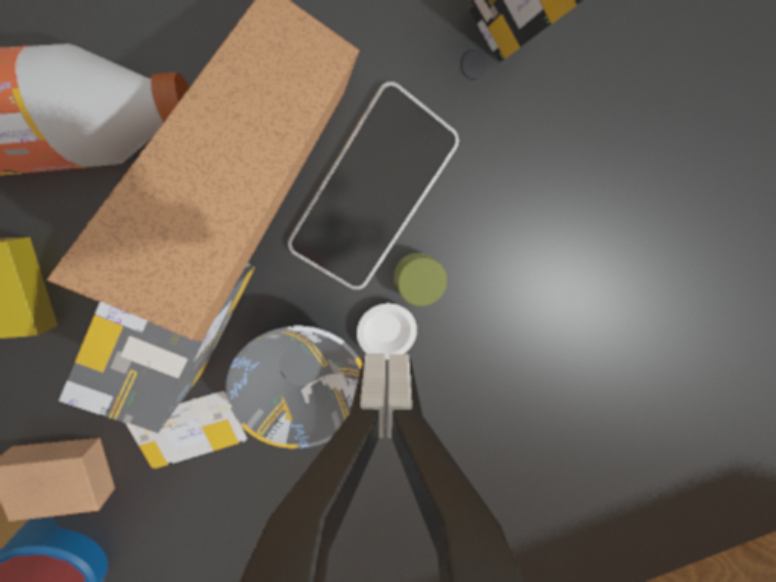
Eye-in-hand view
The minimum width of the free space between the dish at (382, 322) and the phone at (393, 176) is 1.9 cm.
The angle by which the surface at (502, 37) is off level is 90°.
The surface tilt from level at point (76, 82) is 32°.
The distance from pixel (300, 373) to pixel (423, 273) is 13.9 cm.
